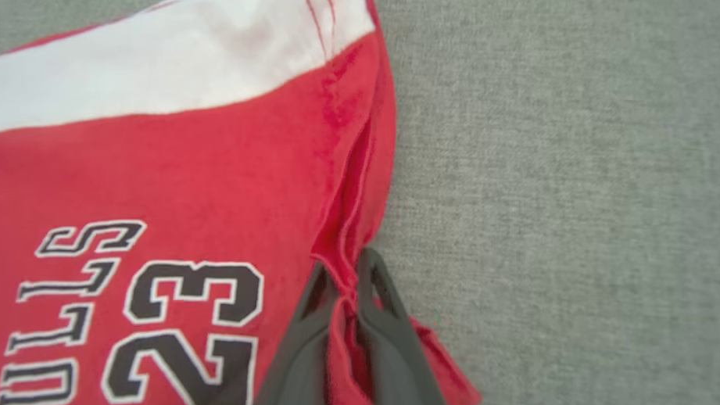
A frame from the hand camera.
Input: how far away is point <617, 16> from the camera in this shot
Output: The depth is 136 mm.
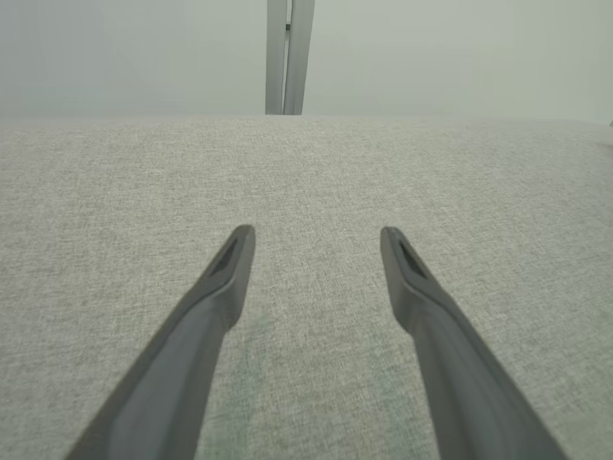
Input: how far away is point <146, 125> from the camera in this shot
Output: The depth is 263 mm.
